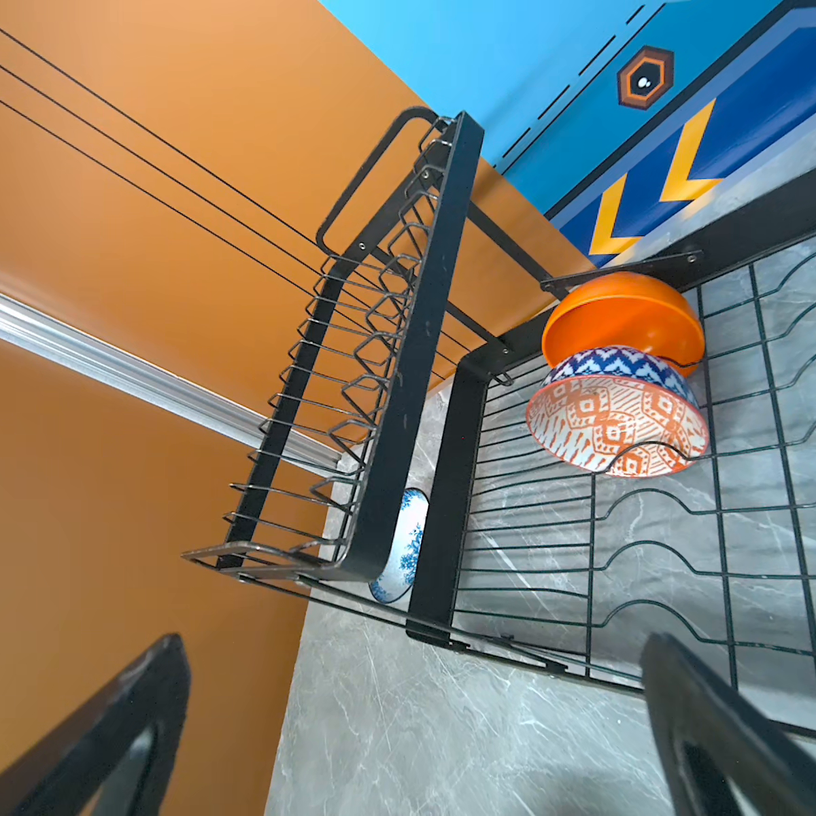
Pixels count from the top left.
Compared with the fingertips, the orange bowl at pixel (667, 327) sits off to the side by nineteen centimetres to the right.
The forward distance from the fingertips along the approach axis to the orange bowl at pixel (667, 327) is twenty-six centimetres.
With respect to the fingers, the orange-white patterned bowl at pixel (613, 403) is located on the right.
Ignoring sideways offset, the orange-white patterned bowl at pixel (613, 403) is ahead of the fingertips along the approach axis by twenty-six centimetres.
